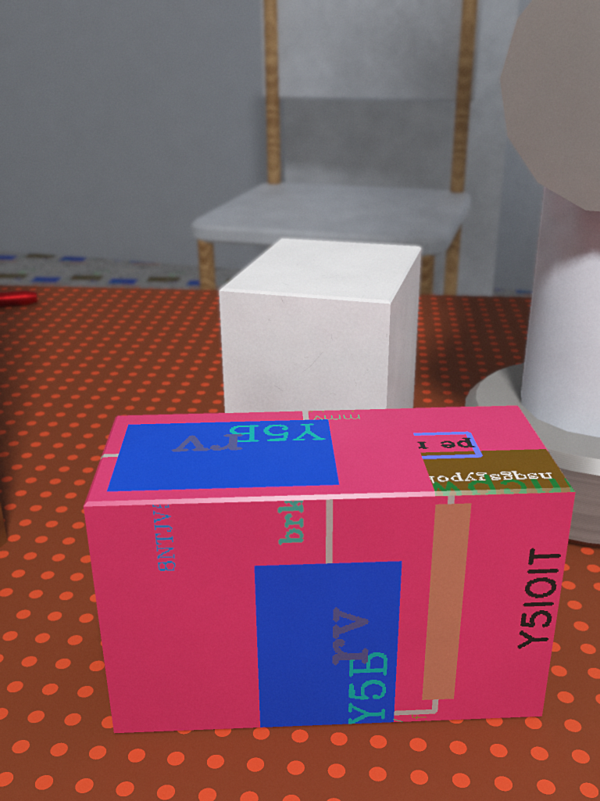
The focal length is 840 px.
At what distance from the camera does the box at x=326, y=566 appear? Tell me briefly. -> From the viewpoint of this photo, the box at x=326, y=566 is 202 mm away.
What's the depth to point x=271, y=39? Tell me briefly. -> From the viewpoint of this photo, point x=271, y=39 is 1629 mm away.
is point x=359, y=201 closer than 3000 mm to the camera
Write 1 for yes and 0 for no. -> 1
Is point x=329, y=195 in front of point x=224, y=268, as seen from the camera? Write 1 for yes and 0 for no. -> 1
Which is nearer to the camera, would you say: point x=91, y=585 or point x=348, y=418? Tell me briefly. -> For point x=91, y=585 versus point x=348, y=418, closer to the camera is point x=348, y=418.
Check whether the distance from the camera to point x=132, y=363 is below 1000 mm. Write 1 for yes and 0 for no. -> 1
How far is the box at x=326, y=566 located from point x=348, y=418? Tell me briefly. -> From the box at x=326, y=566 to point x=348, y=418 it is 46 mm.
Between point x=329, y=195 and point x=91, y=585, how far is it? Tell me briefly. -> As the crow flies, point x=91, y=585 to point x=329, y=195 is 1438 mm.
